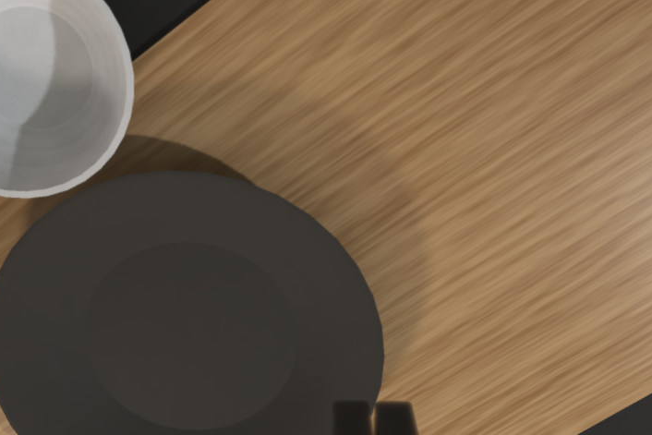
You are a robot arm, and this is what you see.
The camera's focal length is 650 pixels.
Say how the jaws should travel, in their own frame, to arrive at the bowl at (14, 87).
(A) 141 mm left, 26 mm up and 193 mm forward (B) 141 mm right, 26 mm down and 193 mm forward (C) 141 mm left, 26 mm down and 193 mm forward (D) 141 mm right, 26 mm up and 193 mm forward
A
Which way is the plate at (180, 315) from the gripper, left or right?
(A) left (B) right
A
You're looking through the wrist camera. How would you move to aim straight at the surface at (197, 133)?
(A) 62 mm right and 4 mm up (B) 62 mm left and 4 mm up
B
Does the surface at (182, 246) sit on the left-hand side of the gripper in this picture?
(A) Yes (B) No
A
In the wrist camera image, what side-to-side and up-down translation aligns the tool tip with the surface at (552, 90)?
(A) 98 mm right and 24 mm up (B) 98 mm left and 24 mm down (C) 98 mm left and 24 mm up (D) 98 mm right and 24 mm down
A
